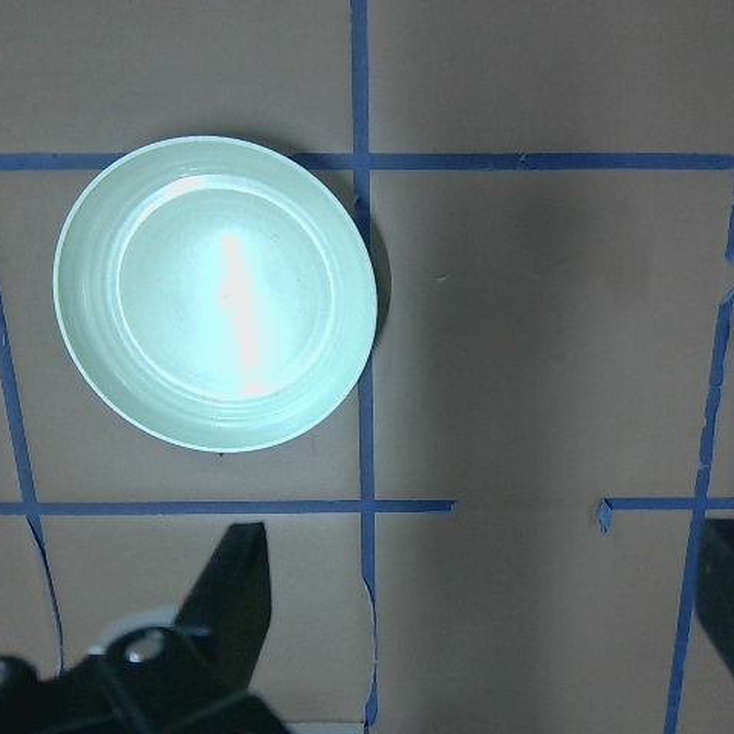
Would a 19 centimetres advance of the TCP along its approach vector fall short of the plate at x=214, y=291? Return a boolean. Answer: True
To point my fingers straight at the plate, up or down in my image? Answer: up
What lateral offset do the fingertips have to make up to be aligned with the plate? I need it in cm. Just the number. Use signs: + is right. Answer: -15.7
